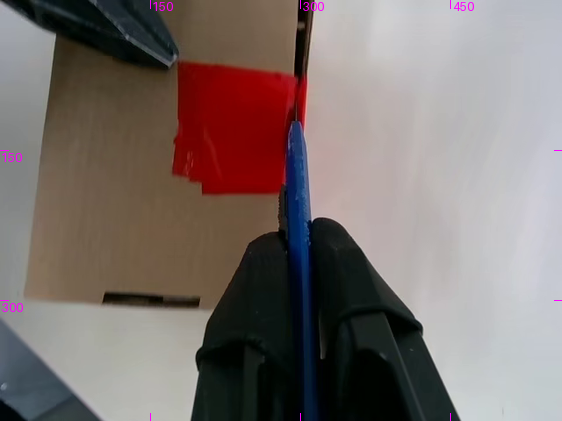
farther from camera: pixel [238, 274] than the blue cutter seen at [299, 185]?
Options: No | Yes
No
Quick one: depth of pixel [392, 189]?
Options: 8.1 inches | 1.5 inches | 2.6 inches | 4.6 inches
8.1 inches
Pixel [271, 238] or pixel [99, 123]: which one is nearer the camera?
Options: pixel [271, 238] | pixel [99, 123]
pixel [271, 238]
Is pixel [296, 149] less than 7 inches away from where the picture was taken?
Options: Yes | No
Yes
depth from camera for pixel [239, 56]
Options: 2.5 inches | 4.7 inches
4.7 inches
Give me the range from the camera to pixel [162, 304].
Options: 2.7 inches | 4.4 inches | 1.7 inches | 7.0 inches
4.4 inches
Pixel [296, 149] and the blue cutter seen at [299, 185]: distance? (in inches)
0.6 inches
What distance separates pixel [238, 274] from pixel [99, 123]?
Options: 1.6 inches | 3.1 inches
3.1 inches
